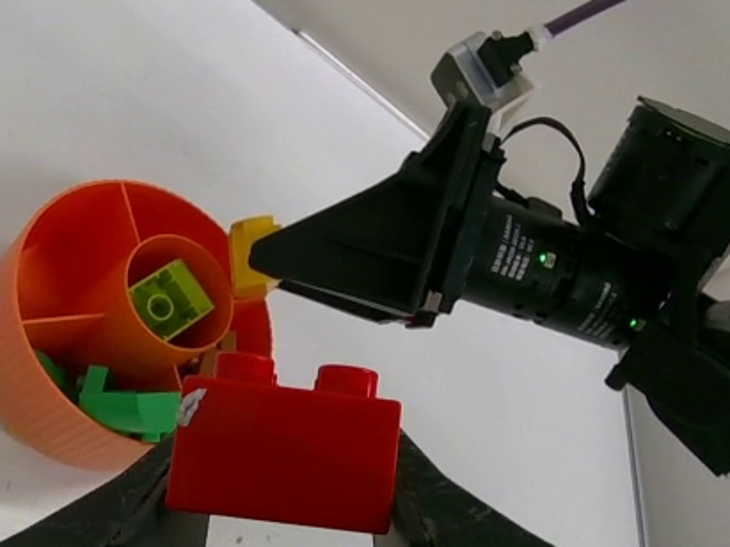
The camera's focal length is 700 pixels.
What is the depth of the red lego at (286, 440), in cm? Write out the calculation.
True span ~ 3.3 cm
Edges: (178, 427), (396, 455)
Apparent span = sqrt((396 - 178)**2 + (455 - 427)**2) = 220 px
Depth = focal length * true span / apparent span = 700 * 3.3 / 220 = 10.5 cm
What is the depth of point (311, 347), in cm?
56.1
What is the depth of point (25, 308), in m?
0.39
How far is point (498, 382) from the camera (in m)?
0.73
